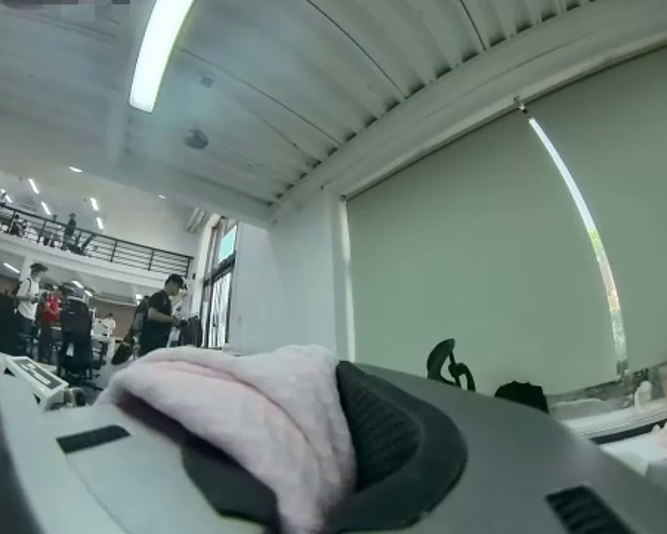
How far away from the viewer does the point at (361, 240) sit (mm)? 2063 millimeters
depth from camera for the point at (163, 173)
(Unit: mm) 2101 millimeters
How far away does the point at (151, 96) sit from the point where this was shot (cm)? 97.5 centimeters
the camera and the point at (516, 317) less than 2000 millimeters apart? yes
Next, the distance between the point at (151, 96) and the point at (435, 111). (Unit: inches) 80.3 inches
